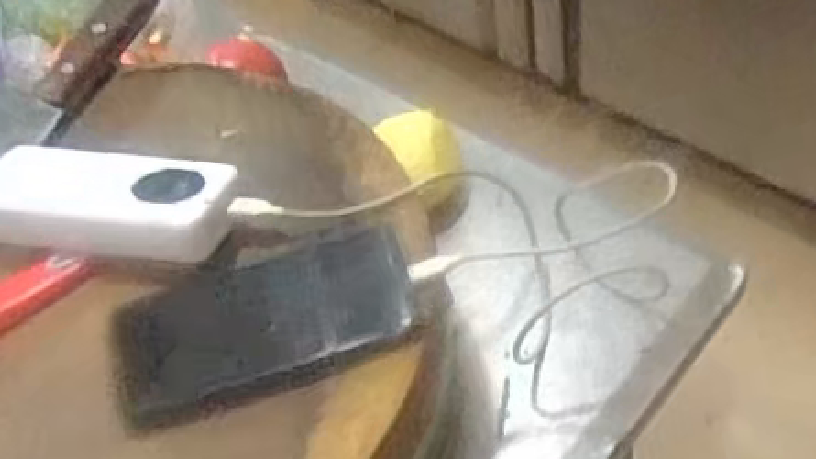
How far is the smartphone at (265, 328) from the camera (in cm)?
56.0
